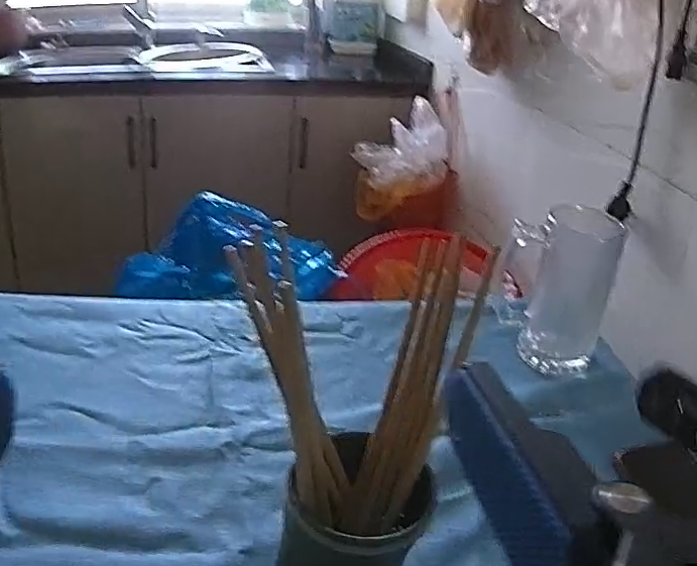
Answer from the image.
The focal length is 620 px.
How do point [553, 456] and point [695, 475] compare, which is closer to the camera? Return JSON.
Answer: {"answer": "point [553, 456]"}
Is point [571, 55] at less than 20 inches from the camera? Return JSON.
Answer: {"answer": false}
distance camera point [640, 108]
(in inches) Return JSON.
Answer: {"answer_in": 29}
I'd like to know the distance between point [553, 456] and point [695, 475]. (in inches) Return JSON.
Answer: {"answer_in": 19}
